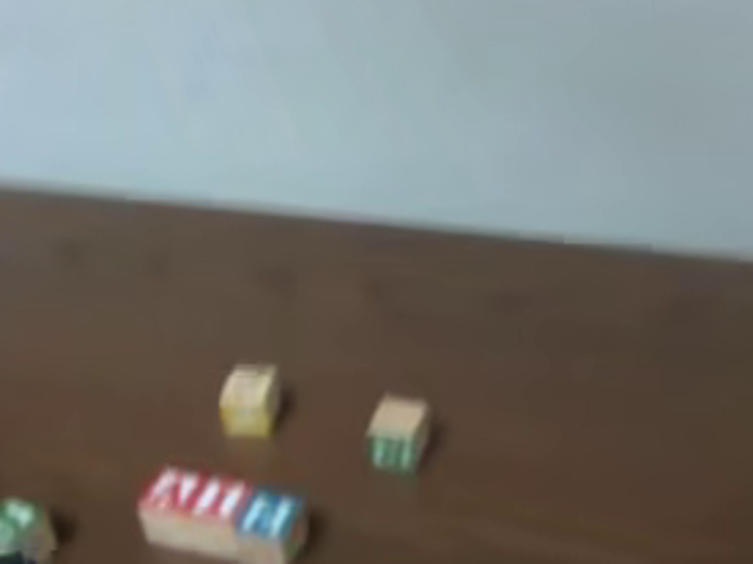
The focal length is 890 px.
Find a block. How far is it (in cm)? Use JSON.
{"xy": [253, 381], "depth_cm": 58.8}
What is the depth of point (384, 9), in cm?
74.3
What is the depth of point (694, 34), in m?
0.689
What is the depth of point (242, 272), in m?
0.753
